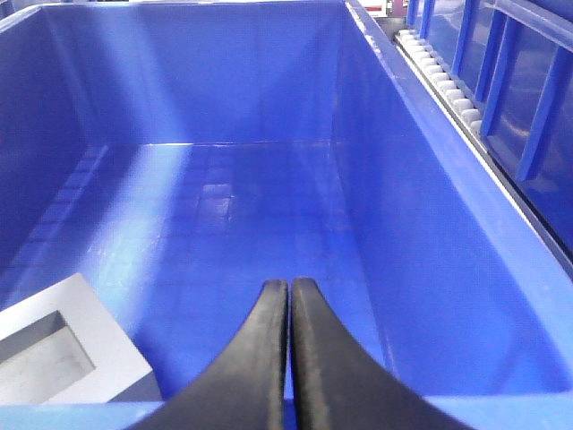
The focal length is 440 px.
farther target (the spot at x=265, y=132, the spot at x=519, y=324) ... the spot at x=265, y=132
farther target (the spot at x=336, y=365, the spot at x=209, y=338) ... the spot at x=209, y=338
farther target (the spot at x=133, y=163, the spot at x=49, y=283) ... the spot at x=133, y=163
